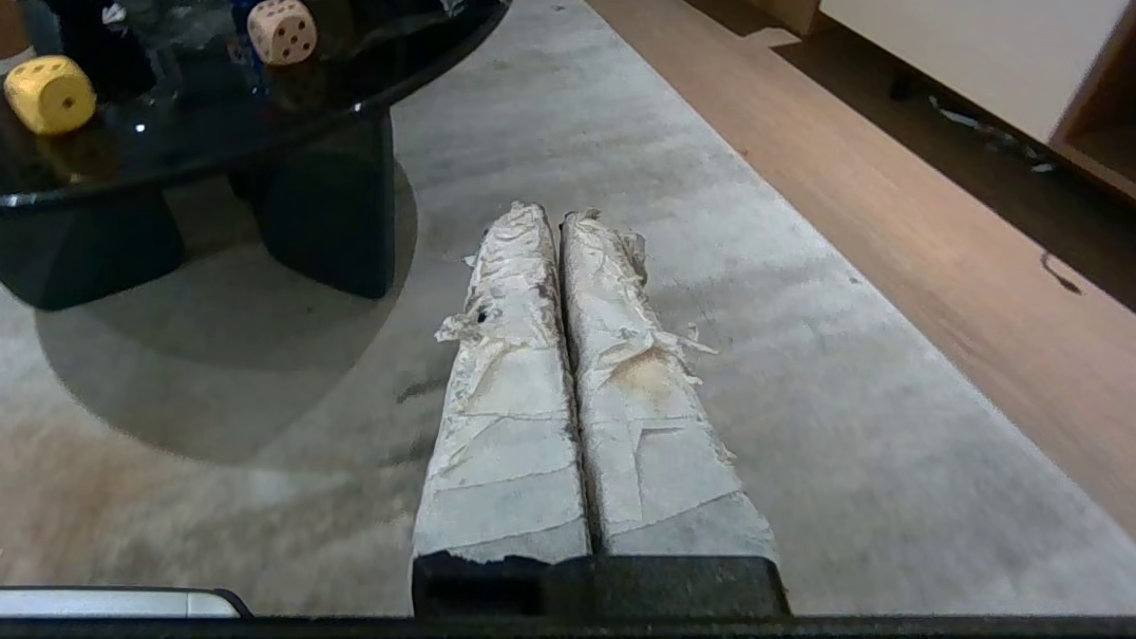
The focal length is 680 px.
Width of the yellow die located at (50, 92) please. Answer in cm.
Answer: 6.6
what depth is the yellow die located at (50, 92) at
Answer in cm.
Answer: 57.2
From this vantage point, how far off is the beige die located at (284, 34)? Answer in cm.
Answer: 65.6
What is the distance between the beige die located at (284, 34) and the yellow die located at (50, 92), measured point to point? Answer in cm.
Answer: 20.8
